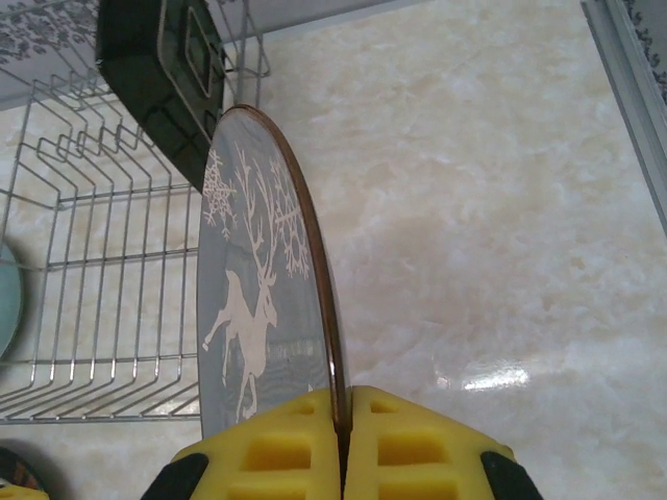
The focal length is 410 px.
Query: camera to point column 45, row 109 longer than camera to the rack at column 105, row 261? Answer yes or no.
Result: Yes.
